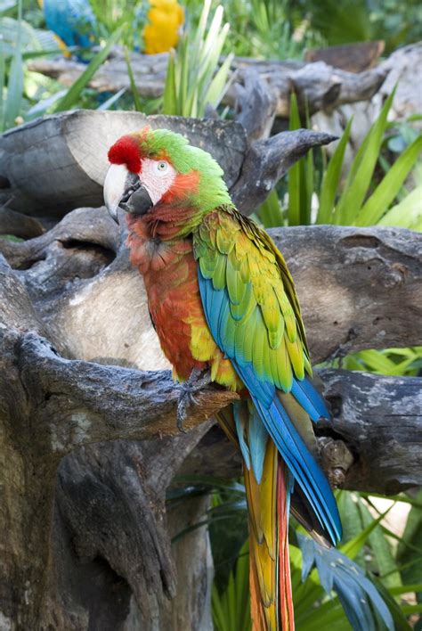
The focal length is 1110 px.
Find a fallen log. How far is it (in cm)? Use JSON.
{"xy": [274, 77], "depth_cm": 236.5}
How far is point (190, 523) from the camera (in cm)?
139.4
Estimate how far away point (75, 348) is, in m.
1.20
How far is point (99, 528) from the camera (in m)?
1.11
